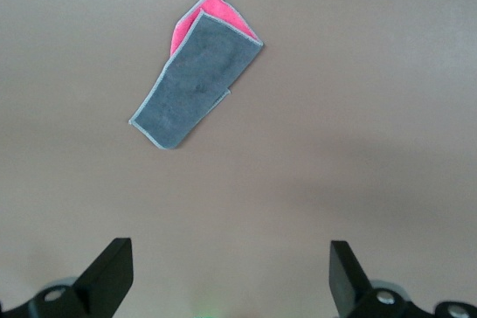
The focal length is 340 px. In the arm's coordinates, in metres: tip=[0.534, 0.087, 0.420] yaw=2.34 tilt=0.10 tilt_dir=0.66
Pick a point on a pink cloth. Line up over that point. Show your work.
Pink cloth: pixel (212, 4)
Where the gripper would land: (249, 107)
Offset right in the image: about -0.056 m
Offset up in the image: about 0.167 m
Image right, in the arm's axes = (cos(yaw), sin(yaw)) = (cos(2.34), sin(2.34)) = (-0.696, 0.718)
Image up, in the arm's axes = (-sin(yaw), cos(yaw)) = (-0.718, -0.696)
Move = offset right * image right + offset up * image up = -0.056 * (-0.696, 0.718) + 0.167 * (-0.718, -0.696) = (-0.081, -0.156) m
Goal = tip + move = (0.534, 0.087) + (-0.081, -0.156) = (0.453, -0.069) m
Length of the move = sqrt((-0.081)^2 + (-0.156)^2) = 0.176 m
Lined up before moving (within 0.02 m)? 0.176 >= 0.02, so no
